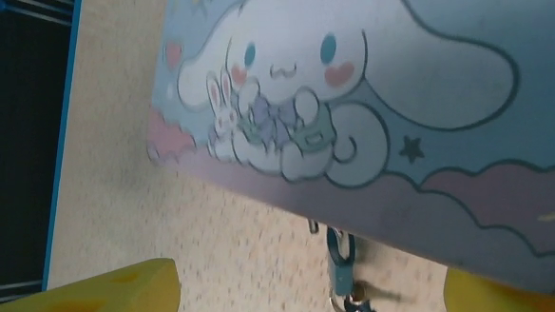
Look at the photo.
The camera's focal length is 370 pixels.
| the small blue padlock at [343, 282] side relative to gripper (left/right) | Right |
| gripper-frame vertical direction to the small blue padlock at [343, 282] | Down |
